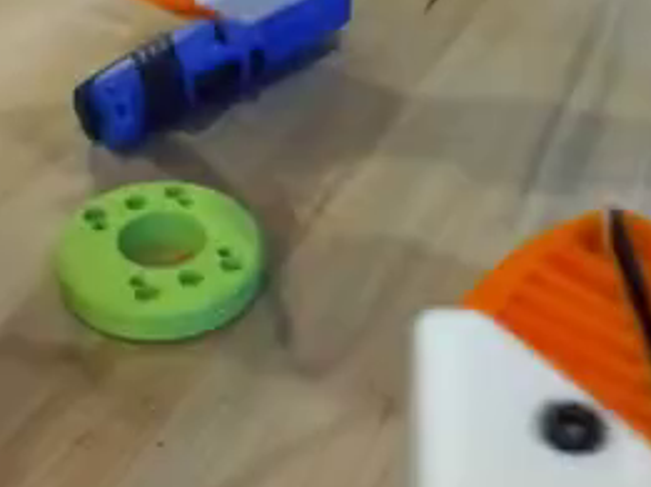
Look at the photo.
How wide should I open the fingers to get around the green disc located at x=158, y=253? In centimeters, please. approximately 8.5 centimeters
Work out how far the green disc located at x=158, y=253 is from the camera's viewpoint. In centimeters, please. approximately 41.0 centimeters
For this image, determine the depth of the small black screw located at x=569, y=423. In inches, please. approximately 4.5 inches
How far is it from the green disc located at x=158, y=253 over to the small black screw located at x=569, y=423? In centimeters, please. approximately 32.1 centimeters
